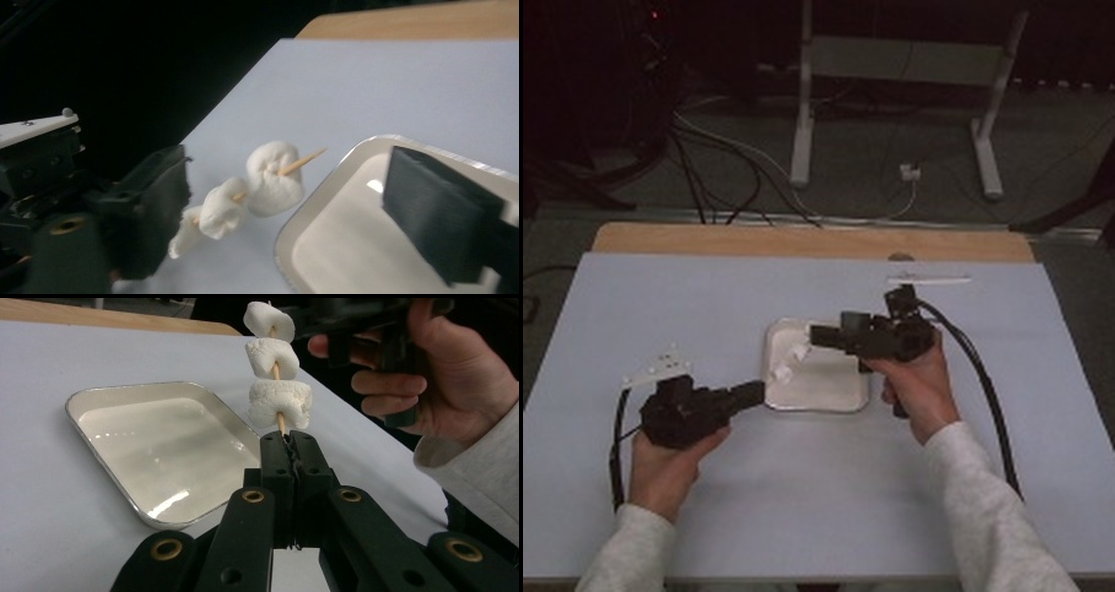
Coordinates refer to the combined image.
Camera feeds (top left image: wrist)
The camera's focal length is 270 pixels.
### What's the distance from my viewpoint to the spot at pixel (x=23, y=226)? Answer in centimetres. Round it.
approx. 17 cm

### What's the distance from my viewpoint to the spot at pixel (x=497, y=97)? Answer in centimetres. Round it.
approx. 22 cm

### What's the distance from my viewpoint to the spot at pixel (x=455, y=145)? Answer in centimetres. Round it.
approx. 21 cm

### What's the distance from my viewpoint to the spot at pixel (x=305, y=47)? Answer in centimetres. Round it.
approx. 46 cm

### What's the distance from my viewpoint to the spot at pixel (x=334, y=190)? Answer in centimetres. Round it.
approx. 24 cm

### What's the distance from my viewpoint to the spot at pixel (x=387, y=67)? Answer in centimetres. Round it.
approx. 31 cm

